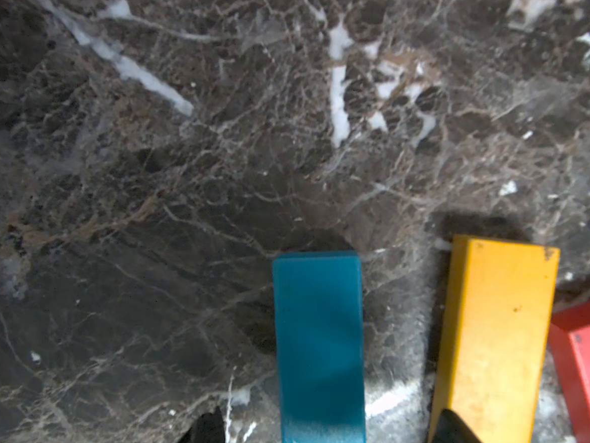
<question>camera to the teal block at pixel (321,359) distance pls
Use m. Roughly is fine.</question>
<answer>0.11m</answer>
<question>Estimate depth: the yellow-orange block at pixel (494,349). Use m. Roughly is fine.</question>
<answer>0.10m</answer>
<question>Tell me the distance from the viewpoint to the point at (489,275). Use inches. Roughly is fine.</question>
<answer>4in</answer>
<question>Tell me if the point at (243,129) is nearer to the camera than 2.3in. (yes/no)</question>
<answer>no</answer>
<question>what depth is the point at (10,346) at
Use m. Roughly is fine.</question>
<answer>0.14m</answer>
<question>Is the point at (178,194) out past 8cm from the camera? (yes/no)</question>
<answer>yes</answer>
